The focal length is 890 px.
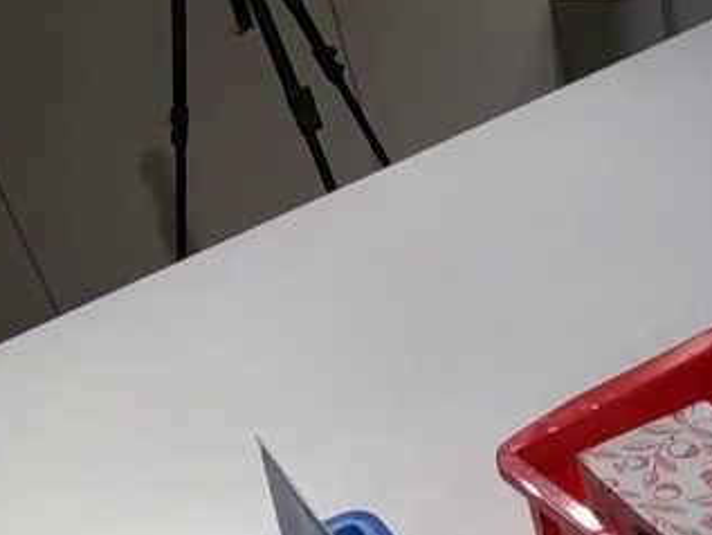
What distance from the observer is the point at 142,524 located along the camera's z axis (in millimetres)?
504

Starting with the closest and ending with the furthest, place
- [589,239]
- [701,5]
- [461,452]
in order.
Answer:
[461,452], [589,239], [701,5]

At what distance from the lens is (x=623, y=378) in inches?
15.04

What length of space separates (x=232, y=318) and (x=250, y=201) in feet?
3.448

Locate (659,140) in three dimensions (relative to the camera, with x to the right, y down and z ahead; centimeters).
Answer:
(24.2, -10.0, 77.2)

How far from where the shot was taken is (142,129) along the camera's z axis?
158.6 cm

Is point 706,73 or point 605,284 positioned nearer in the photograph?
point 605,284

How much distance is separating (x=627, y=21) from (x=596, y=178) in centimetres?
155.8

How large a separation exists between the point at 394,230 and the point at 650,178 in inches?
7.77

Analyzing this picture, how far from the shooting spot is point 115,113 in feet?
5.093

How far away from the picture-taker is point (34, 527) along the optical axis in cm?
52.9

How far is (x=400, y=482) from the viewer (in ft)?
1.574

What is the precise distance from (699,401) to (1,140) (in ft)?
4.392

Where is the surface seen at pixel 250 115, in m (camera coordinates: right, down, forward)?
(-0.202, -0.283, 1.691)

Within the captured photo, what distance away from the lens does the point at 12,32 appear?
1425mm

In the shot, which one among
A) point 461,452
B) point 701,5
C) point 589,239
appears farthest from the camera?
point 701,5

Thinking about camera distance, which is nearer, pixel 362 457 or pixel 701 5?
pixel 362 457

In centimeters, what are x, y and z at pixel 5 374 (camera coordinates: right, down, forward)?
(-30.4, 9.1, 72.9)

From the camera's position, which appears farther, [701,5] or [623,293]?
[701,5]

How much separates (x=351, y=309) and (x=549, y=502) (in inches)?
13.50

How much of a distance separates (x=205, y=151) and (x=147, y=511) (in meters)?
1.218

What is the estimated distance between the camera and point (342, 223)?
0.802 metres

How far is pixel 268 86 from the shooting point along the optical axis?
1.699 m
